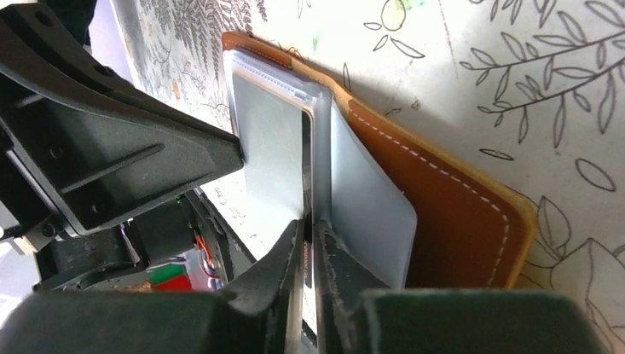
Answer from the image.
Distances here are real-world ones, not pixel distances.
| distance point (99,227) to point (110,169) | 2.8 cm |
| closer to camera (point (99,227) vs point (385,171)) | point (385,171) |
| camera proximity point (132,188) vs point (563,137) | point (563,137) |
